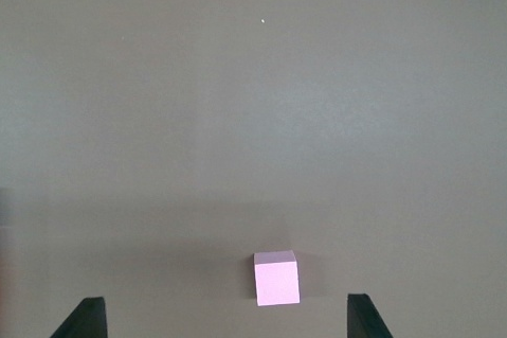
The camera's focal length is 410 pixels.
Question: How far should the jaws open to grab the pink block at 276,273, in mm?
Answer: 60 millimetres.

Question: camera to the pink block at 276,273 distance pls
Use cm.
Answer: 58.2 centimetres.

